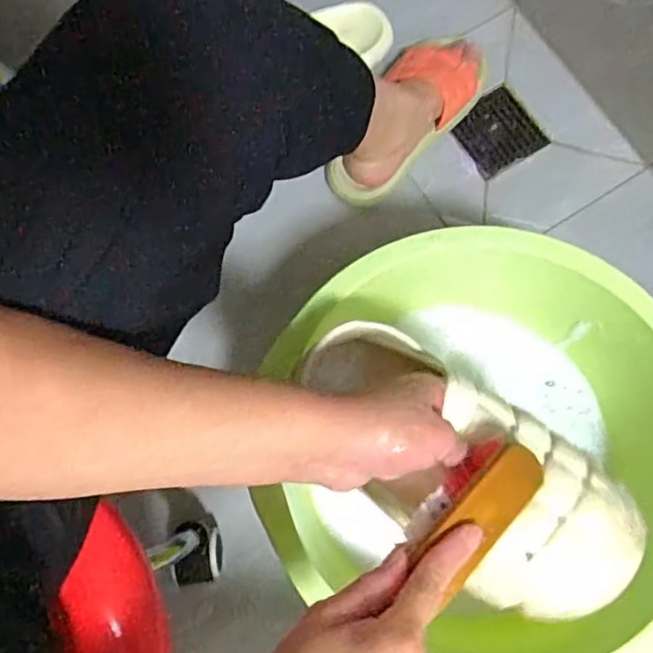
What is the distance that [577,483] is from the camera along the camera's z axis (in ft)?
1.28

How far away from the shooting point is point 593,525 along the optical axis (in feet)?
1.23

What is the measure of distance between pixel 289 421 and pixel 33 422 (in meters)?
0.13

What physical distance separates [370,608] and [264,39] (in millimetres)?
321

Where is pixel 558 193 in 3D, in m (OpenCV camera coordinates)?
(0.282, -0.162, 0.755)

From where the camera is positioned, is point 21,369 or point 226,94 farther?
point 226,94

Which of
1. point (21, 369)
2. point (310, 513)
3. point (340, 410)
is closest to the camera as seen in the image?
point (21, 369)

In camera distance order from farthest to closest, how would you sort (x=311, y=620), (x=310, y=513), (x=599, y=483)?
(x=310, y=513), (x=599, y=483), (x=311, y=620)

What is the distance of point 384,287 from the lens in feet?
1.81

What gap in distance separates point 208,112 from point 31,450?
0.694 feet

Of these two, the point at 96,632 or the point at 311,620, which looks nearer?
the point at 311,620

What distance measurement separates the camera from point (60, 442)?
0.29m

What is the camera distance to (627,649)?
0.46 meters

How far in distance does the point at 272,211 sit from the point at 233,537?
0.36 meters

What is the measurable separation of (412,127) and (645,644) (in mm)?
519

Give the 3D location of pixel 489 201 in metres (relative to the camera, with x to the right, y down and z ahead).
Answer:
(0.199, -0.153, 0.758)

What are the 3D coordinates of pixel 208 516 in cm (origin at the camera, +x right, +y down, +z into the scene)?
(-12.4, 19.9, 64.9)

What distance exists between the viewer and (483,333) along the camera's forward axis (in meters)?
0.65

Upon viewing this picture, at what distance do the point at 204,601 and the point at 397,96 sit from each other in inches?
21.61

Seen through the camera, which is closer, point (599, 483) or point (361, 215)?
point (599, 483)

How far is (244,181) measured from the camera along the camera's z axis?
0.40m

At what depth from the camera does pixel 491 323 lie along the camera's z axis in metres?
0.64

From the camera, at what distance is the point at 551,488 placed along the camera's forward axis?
1.284ft
